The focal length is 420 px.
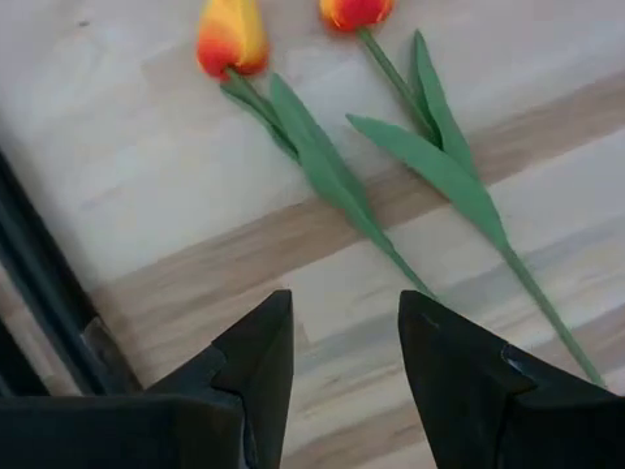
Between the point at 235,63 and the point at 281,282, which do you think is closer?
the point at 235,63

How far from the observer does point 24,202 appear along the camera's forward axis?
22.4 cm

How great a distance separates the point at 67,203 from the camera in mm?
230

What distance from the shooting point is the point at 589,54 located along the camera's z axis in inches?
8.33

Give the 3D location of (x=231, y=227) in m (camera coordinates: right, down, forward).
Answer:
(-0.045, -0.004, 0.232)

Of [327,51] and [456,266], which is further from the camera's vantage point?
[456,266]

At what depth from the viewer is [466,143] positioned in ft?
0.72

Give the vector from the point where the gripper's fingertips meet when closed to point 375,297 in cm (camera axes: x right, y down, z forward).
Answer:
(2.7, 1.6, 13.0)

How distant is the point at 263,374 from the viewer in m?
0.07

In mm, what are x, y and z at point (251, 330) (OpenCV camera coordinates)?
(-12, 18, 81)

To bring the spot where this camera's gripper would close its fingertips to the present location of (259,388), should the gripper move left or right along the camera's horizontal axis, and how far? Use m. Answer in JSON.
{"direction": "left", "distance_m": 0.017}

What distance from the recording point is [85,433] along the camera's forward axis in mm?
35

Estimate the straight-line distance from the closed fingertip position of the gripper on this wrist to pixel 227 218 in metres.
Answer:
0.14

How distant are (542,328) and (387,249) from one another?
10.2 cm

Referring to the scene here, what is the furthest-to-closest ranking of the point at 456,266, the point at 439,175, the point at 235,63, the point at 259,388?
the point at 456,266 > the point at 439,175 > the point at 235,63 > the point at 259,388

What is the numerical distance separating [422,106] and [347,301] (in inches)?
4.43

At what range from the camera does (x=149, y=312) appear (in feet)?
0.80

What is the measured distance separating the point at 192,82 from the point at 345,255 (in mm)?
122

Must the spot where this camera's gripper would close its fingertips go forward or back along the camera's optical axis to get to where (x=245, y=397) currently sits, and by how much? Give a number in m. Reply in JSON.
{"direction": "back", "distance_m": 0.051}

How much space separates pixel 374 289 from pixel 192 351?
0.11m

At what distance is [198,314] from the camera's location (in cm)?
24.2

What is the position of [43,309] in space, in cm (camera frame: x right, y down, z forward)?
(-14.5, 4.0, 22.3)

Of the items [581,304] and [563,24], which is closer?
[563,24]

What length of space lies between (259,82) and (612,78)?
17.9 cm

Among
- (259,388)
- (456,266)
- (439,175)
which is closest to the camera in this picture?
(259,388)

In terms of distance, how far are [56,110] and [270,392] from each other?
0.21 metres

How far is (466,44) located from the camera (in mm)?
211
